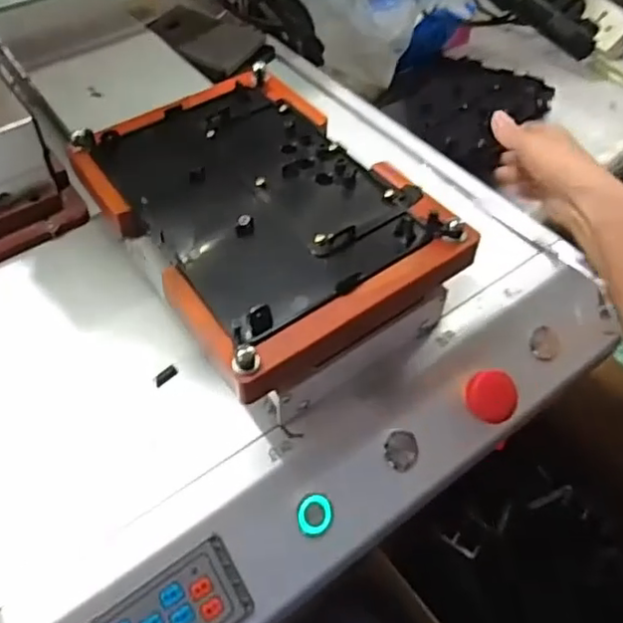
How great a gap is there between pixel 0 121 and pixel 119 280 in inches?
5.06

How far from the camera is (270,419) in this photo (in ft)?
1.145

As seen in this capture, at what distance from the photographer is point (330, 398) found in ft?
1.175

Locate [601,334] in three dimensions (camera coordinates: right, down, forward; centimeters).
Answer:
(19.0, 1.3, 43.4)

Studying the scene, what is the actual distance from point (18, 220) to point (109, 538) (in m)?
0.224

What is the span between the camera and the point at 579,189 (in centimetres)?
47.4

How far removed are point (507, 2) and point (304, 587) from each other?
72.7cm

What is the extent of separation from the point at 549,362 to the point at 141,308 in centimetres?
26.0

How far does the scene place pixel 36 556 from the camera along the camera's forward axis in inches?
12.34

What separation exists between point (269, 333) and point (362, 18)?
0.433 meters

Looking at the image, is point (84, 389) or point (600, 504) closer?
point (84, 389)

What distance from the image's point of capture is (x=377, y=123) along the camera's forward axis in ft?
1.697

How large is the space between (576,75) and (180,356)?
690 millimetres

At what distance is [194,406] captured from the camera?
356mm

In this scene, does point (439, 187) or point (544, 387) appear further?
point (439, 187)

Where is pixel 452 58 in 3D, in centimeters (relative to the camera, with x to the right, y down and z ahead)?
(17.6, -31.9, 76.4)

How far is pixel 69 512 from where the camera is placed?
324 millimetres

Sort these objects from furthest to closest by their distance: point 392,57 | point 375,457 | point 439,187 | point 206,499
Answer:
point 392,57, point 439,187, point 375,457, point 206,499

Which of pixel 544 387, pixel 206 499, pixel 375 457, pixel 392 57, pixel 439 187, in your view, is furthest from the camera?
pixel 392 57

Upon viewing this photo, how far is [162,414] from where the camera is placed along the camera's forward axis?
351 mm

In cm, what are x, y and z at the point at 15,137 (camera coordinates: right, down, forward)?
(-19.4, -11.3, 38.5)

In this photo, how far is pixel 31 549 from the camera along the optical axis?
0.315m

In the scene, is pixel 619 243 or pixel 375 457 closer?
pixel 375 457
